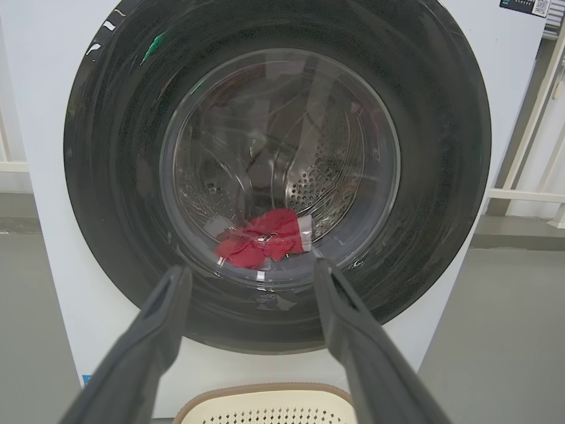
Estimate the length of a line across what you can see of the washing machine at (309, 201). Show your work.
Real size ~ 49.2 cm
Endpoints: (36, 201), (482, 201)
Size in pixels = 482 - 36 = 446 px
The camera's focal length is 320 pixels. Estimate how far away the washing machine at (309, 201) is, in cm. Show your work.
Distance = focal length * real size / size in pixels = 320 * 49.2 / 446 = 35.3 cm
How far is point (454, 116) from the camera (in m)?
0.316
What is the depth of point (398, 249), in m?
0.383
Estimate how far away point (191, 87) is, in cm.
31.5
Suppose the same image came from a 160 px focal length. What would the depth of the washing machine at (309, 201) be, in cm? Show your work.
Distance = focal length * real size / size in pixels = 160 * 49.2 / 446 = 17.7 cm
